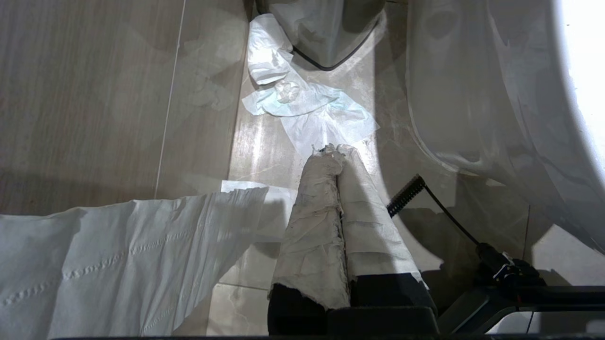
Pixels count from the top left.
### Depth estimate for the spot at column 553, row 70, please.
Estimated at 21.3 cm.

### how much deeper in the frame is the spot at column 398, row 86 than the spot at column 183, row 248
Roughly 47.8 cm farther from the camera.

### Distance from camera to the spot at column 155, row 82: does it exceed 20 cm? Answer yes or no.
Yes.

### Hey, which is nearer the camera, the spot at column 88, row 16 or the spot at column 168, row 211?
The spot at column 168, row 211, I think.

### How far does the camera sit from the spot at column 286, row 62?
The camera is 61.0 cm from the spot at column 286, row 62.

